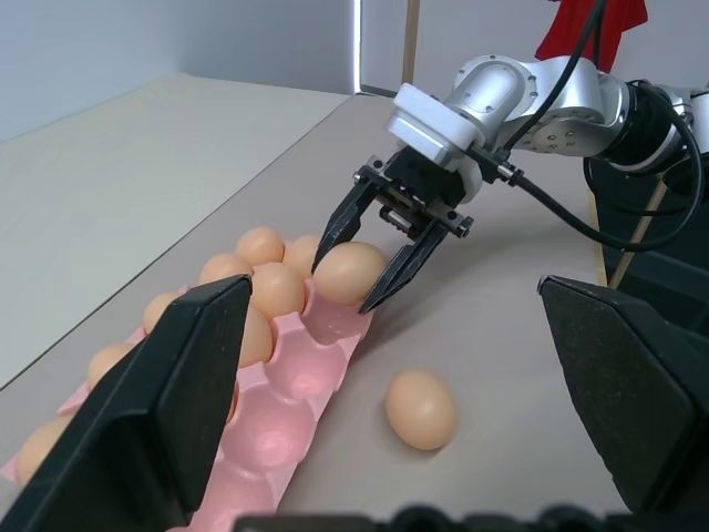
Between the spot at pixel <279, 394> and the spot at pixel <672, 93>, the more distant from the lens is the spot at pixel <672, 93>.
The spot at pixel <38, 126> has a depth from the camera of 62.6 cm.
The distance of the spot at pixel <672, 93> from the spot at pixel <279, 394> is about 34.1 cm.
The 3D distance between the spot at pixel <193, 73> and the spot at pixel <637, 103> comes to 84.6 cm.
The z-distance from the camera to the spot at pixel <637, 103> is 30.5 cm.
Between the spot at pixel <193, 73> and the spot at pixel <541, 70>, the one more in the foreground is the spot at pixel <541, 70>.
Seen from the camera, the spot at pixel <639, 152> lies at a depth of 32.1 cm.
